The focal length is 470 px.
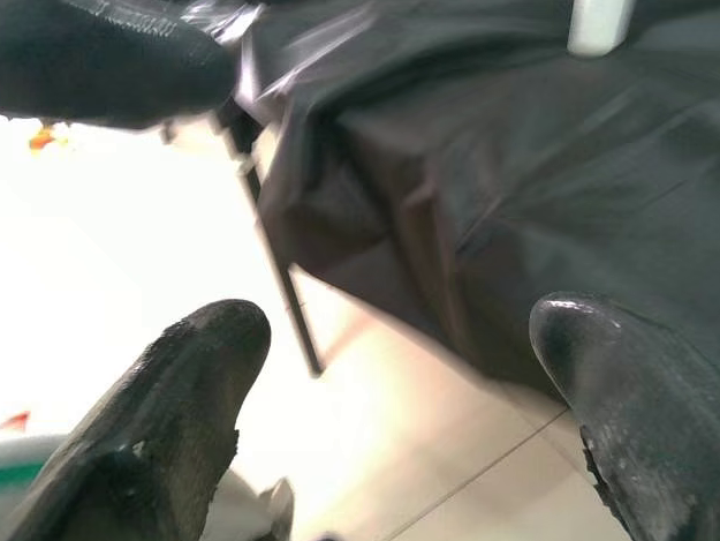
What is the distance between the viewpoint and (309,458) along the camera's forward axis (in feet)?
2.689

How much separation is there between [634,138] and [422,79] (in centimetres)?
10.8

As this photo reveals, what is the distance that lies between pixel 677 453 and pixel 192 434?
2.66 inches

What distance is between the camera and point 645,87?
0.207m

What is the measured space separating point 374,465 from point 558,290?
75.1 cm

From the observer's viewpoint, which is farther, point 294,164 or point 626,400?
point 294,164

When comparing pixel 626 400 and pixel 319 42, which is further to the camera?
pixel 319 42

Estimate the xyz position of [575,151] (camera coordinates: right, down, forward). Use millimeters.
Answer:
(82, -45, 177)

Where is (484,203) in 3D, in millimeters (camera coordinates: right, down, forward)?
(45, -24, 170)

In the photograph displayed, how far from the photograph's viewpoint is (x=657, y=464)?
6.7 centimetres

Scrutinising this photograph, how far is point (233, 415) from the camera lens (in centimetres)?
8.3

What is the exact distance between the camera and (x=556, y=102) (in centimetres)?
20.7

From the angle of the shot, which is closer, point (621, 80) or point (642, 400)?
point (642, 400)

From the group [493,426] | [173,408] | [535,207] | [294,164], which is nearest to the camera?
[173,408]

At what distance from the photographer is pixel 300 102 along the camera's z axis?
0.249m

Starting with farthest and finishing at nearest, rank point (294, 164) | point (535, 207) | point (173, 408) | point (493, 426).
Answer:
point (493, 426) → point (294, 164) → point (535, 207) → point (173, 408)

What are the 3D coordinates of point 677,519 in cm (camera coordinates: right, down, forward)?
(4.3, 3.4, 6.3)

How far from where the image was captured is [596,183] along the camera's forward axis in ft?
0.529

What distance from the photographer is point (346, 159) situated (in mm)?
236

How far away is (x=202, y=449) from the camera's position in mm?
70

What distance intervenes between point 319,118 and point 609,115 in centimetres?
13.6

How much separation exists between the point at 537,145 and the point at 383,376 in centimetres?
78.7

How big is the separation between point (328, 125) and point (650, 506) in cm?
21.5
